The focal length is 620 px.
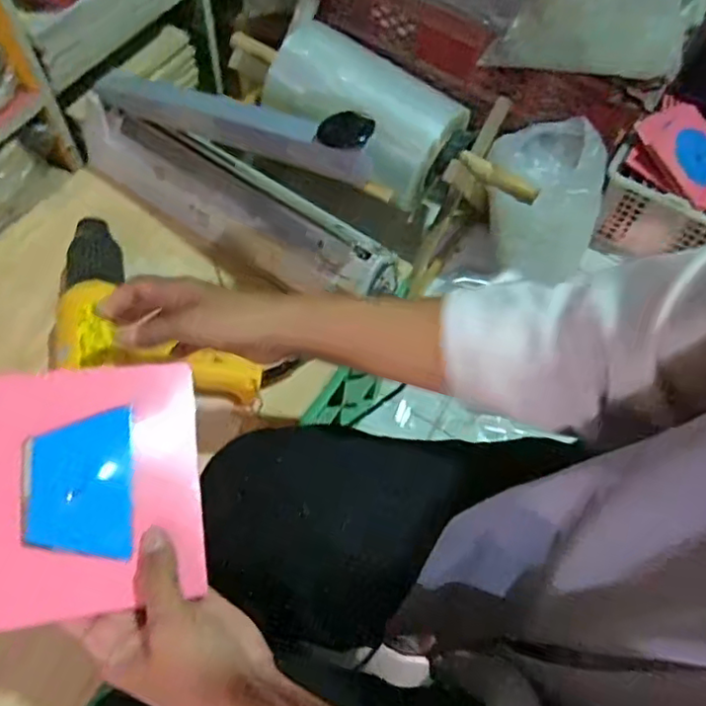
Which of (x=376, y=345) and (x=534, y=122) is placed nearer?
(x=376, y=345)

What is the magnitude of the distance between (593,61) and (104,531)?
937mm

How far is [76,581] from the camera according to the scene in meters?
0.34

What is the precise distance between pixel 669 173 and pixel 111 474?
1.00m

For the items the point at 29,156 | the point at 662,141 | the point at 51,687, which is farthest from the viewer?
the point at 662,141

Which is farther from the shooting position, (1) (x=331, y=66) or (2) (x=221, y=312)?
(1) (x=331, y=66)

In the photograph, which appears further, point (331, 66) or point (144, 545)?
point (331, 66)

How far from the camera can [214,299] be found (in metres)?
0.43

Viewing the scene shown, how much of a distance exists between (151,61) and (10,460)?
698mm

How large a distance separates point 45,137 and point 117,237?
0.699ft

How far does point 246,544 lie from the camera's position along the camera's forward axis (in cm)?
51.4

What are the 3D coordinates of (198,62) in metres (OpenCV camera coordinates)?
(-0.232, -0.436, 0.903)

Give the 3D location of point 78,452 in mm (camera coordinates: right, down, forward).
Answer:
(-161, 58, 359)

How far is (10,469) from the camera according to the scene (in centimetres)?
34.5

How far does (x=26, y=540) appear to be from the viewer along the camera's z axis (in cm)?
34.1

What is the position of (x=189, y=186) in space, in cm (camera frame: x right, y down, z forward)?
(-17.4, -17.7, 64.3)

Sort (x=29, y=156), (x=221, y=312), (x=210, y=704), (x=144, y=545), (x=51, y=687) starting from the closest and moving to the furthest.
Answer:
(x=210, y=704)
(x=144, y=545)
(x=221, y=312)
(x=51, y=687)
(x=29, y=156)

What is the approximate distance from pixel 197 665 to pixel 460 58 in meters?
0.93

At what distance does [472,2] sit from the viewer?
92.4 centimetres

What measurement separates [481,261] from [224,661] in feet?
2.79

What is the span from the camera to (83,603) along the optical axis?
0.34 meters

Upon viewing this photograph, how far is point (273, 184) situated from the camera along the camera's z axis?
635 millimetres

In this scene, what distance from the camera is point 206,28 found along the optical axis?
2.902ft
